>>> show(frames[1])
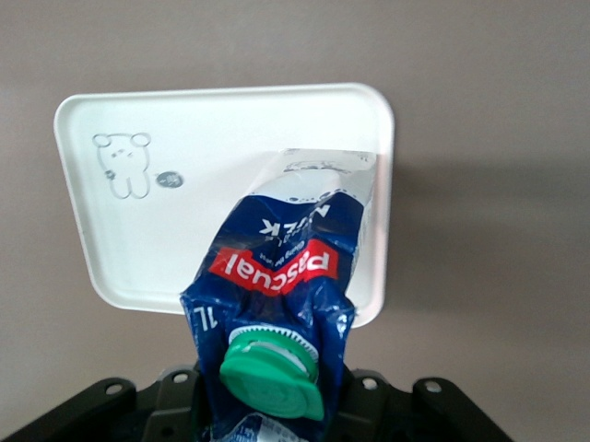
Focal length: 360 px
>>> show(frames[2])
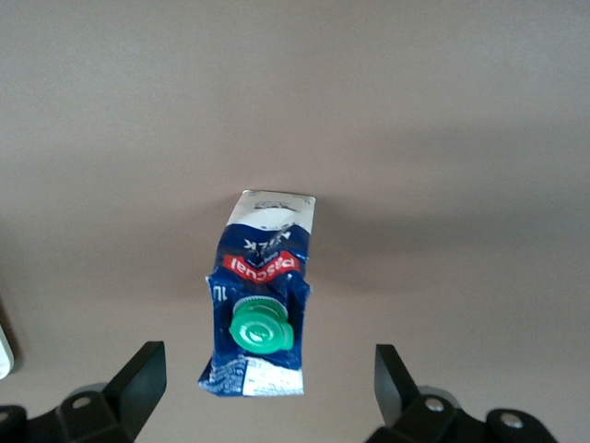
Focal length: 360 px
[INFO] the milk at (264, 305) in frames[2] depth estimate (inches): 7.6
